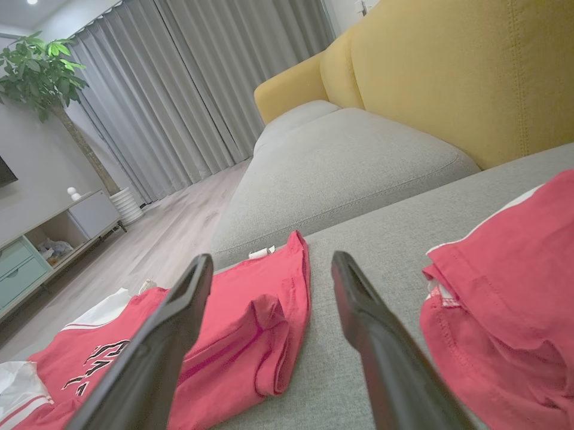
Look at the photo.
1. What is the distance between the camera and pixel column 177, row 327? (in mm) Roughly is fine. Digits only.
74
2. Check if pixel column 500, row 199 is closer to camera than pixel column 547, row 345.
No.
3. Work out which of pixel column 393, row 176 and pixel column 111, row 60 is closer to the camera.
pixel column 393, row 176
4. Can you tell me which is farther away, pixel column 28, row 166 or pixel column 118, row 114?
pixel column 118, row 114
